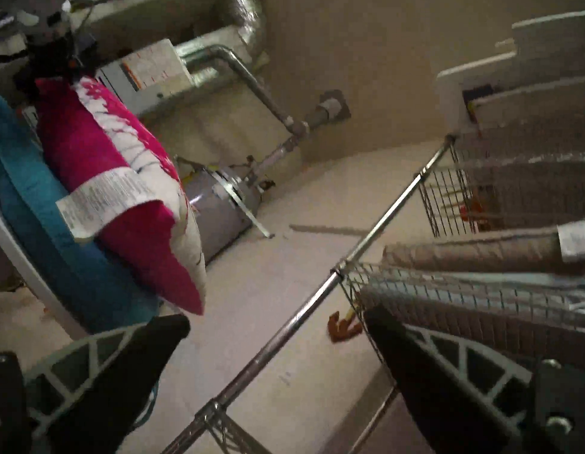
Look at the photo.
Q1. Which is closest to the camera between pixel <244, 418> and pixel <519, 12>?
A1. pixel <244, 418>

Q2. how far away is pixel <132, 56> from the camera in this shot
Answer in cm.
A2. 162 cm

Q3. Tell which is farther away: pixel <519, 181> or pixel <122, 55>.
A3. pixel <122, 55>

